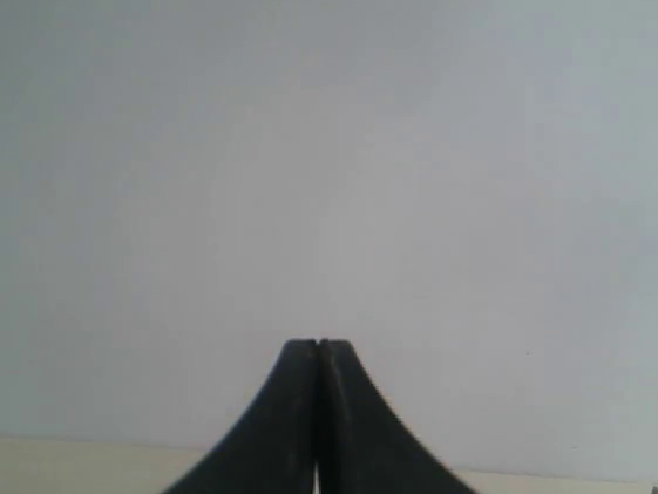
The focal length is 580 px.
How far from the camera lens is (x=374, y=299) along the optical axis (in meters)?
0.683

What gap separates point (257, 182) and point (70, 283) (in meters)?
0.235

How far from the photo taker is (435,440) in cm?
74.2

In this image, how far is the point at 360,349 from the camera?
69.8 cm

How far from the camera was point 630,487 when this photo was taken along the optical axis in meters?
0.784

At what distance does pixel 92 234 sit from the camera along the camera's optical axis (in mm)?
626

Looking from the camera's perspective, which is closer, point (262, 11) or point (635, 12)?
point (262, 11)

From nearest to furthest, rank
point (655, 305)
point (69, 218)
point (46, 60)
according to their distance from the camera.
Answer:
point (46, 60)
point (69, 218)
point (655, 305)

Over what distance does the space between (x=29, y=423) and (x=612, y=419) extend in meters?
0.717

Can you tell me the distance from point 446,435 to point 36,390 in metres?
0.494

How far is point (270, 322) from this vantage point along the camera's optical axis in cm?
67.7

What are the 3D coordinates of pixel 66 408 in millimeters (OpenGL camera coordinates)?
(-306, -188, -678)

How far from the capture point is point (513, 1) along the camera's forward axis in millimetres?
604

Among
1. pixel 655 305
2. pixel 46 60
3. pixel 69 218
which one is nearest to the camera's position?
pixel 46 60

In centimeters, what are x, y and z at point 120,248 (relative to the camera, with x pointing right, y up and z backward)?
(-23.0, -0.1, -63.3)

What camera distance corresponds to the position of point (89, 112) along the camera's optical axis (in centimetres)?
59.0

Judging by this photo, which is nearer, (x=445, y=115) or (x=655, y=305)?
(x=445, y=115)

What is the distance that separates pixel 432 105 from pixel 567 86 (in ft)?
0.490

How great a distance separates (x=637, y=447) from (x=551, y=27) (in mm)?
547

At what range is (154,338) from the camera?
0.667 meters

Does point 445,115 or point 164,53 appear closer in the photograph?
point 164,53

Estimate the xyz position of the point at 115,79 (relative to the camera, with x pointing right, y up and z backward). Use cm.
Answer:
(-21.8, 17.1, -58.3)

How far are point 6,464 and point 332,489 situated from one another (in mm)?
681
